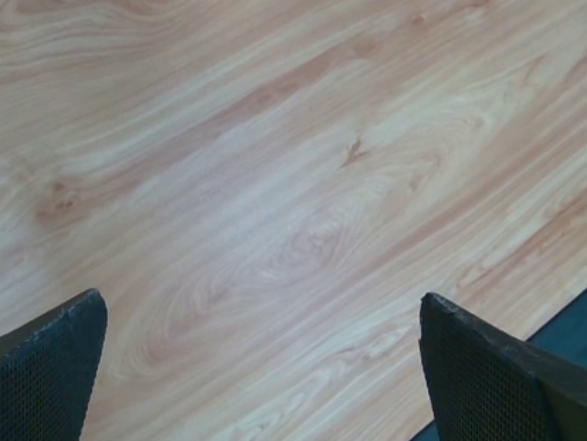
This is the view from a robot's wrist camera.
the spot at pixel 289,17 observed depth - 0.37 m
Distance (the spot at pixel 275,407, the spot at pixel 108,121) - 0.21 m
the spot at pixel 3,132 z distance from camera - 0.30 m
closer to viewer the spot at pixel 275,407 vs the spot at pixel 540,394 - The spot at pixel 540,394
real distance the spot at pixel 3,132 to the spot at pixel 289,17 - 0.19 m
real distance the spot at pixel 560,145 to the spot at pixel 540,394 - 0.43 m
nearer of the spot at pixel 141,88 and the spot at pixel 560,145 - The spot at pixel 141,88
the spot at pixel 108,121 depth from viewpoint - 0.33 m
